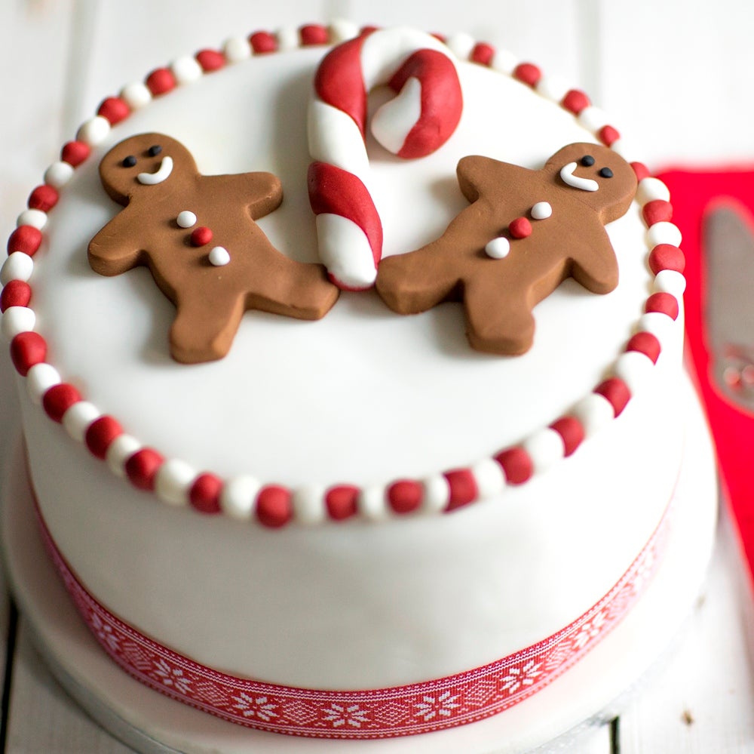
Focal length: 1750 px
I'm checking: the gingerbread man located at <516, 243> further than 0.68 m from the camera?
no
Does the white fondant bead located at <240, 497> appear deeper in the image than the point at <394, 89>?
no
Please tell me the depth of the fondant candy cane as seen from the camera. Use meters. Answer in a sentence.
Its depth is about 0.531 m.
